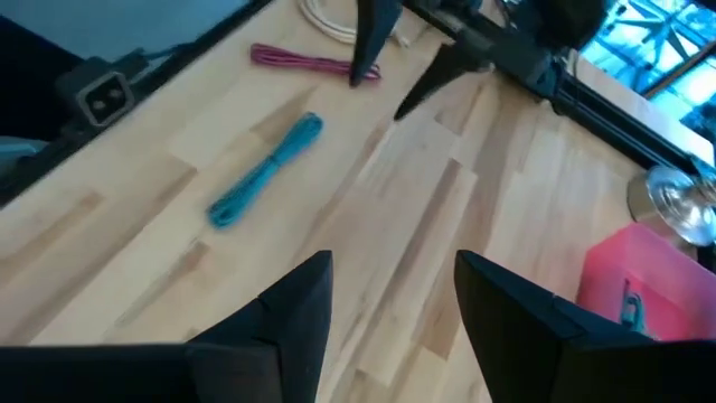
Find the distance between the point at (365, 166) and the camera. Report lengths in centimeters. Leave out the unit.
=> 42.6
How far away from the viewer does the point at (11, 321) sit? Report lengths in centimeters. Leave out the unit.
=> 26.8
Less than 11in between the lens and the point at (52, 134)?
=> no
